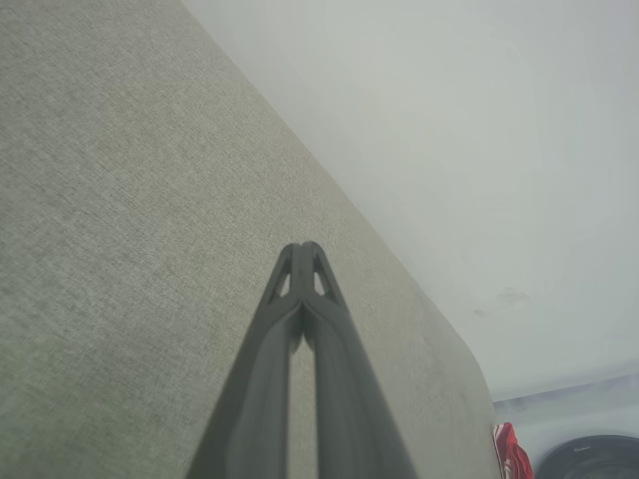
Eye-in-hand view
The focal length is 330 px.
I wonder if the spot at x=442, y=454 is further away from the camera than the spot at x=228, y=227.
Options: Yes | No
=> Yes
I wonder if the spot at x=620, y=20 is further away from the camera than the spot at x=149, y=91.
Options: Yes | No
=> Yes
I wonder if the spot at x=147, y=178 is further away from the camera than the spot at x=329, y=93.
Options: No | Yes
=> No
How long would a straight line from the spot at x=442, y=454 to the spot at x=228, y=227 be?
Options: 33.6 centimetres | 17.3 centimetres
=> 33.6 centimetres
What's the as-the-crow-flies distance from the spot at x=329, y=93 to the spot at x=247, y=57?
Options: 40.0 centimetres | 16.4 centimetres | 10.5 centimetres | 25.6 centimetres
=> 16.4 centimetres
Say the depth of the spot at x=247, y=57.
Options: 58.6 centimetres | 116.0 centimetres | 29.6 centimetres
=> 58.6 centimetres
I'd like to know the distance between the spot at x=149, y=91 and the spot at x=147, y=178.
Options: 14.6 centimetres | 7.8 centimetres
=> 7.8 centimetres
